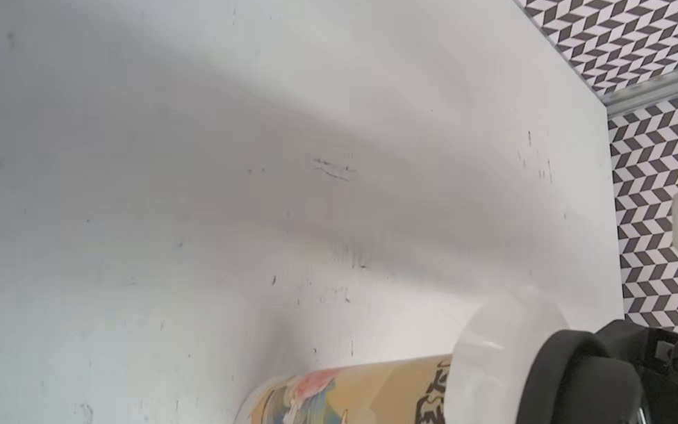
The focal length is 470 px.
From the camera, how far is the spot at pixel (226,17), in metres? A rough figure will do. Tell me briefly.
The camera sees the spot at pixel (226,17) at a depth of 0.30 metres.
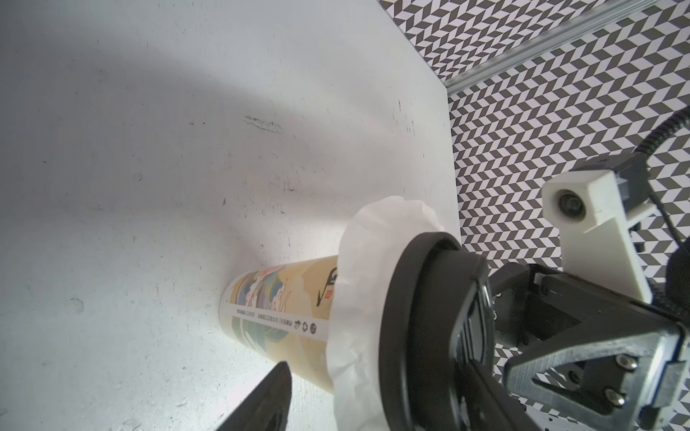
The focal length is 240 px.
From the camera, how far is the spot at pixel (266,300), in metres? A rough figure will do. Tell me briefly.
The camera sees the spot at pixel (266,300) at a depth of 0.14 metres.
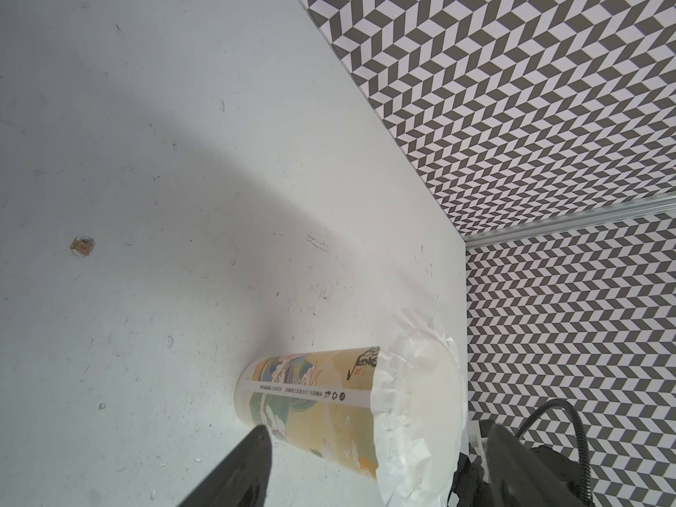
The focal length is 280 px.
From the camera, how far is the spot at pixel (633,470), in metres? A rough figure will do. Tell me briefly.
The camera sees the spot at pixel (633,470) at a depth of 0.56 metres.
